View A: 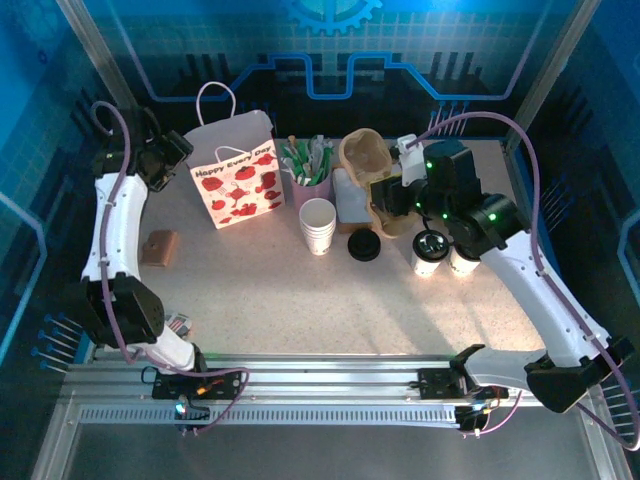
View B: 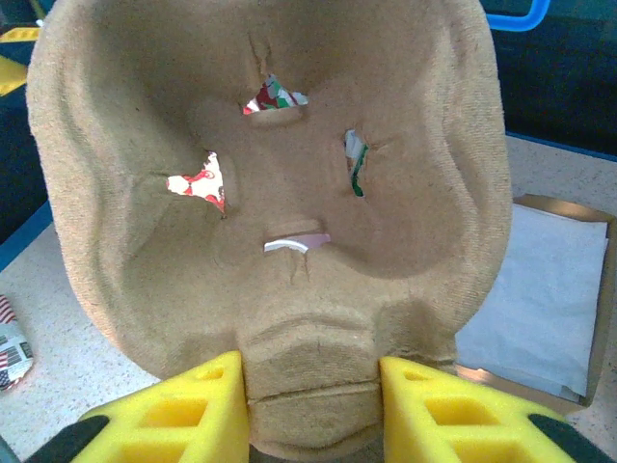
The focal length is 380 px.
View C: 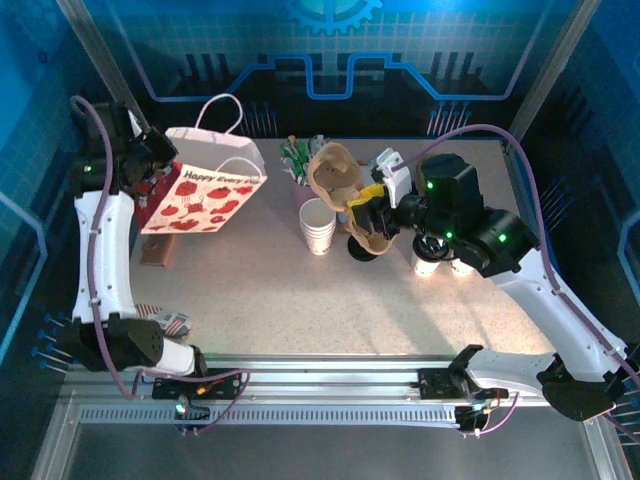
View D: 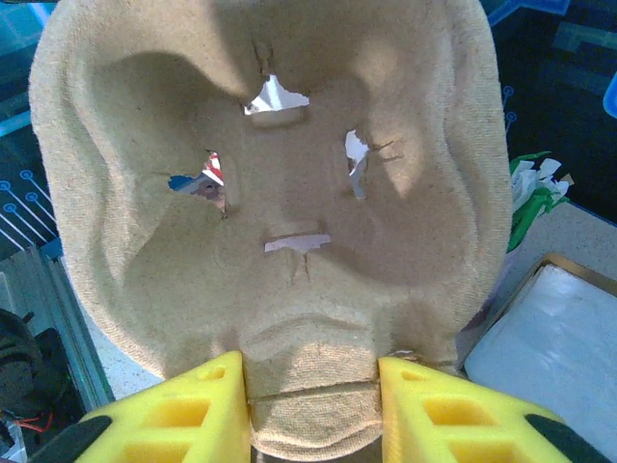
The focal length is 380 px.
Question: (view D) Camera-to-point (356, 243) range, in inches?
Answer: 4

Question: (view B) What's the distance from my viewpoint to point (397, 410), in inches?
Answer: 3

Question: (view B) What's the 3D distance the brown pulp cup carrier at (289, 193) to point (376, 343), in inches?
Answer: 2

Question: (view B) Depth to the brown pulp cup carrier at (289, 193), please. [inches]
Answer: 5

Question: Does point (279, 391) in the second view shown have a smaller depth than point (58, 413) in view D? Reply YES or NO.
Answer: YES

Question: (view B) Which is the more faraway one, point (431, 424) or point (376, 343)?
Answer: point (376, 343)

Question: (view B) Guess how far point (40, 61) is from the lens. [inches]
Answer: 3

